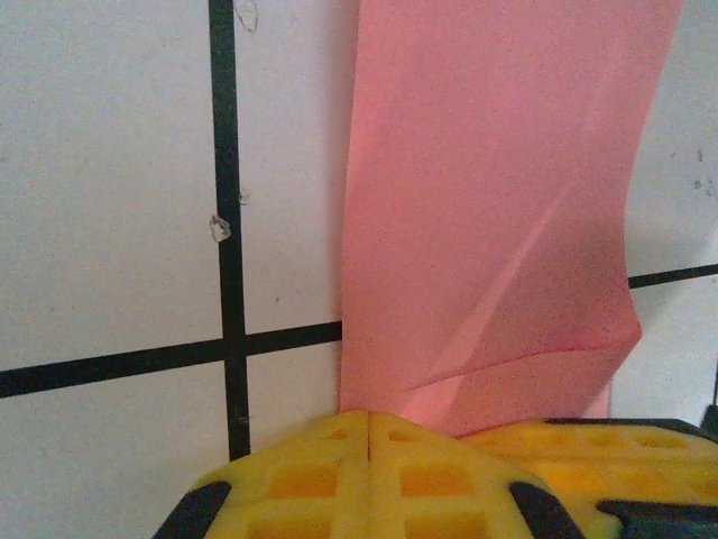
Report the point-to-point distance between the spot at (160, 454) and the spot at (91, 451). (in mm)
10 mm

Need depth of the spot at (434, 442) from the camera.
[A] 76 mm
[B] 130 mm
A

I'm wondering how far the spot at (370, 230) is from the spot at (618, 313).
[A] 399 mm
[B] 95 mm
[C] 195 mm
[D] 46 mm
B

